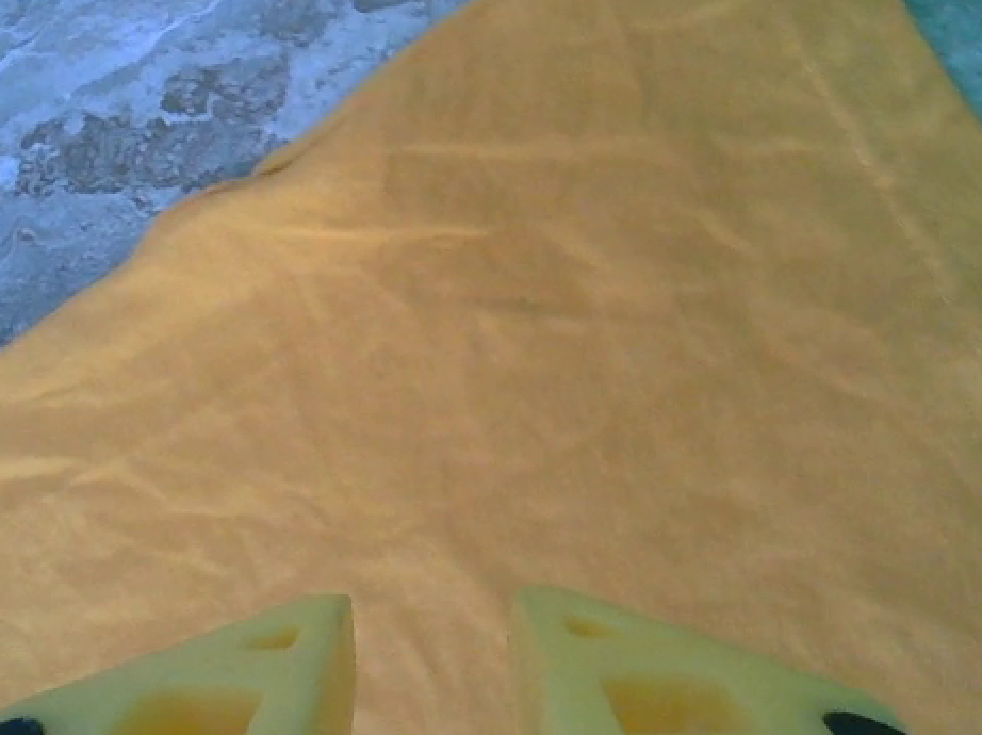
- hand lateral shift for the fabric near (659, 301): Right by 5.3 cm.
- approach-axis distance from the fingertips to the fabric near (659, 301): 10.1 cm.
